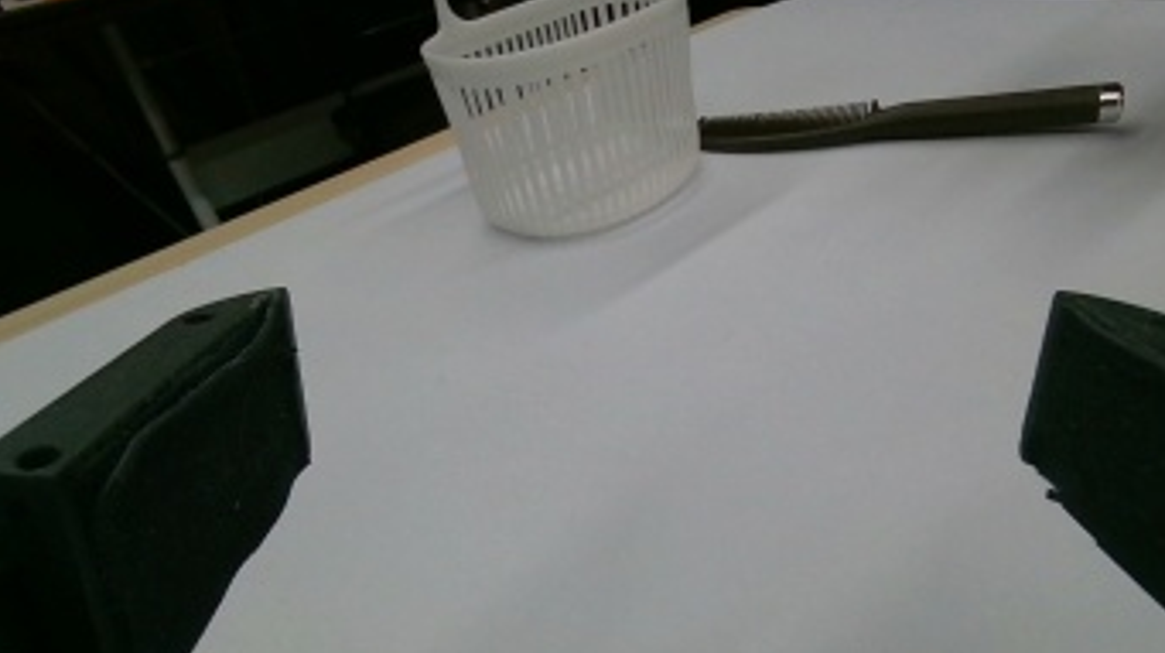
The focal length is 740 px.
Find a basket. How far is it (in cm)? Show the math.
Location: (565, 70)
Edge pixels: (430, 78), (689, 57)
Apparent size = √((689 − 430)² + (78 − 57)²) = 260 px
True size ≈ 12.2 cm
Distance = focal length × true size ÷ apparent size = 740 × 12.2 ÷ 260 = 34.7 cm
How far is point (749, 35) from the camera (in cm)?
62.2
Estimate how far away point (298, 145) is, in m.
1.64
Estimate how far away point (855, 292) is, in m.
0.29
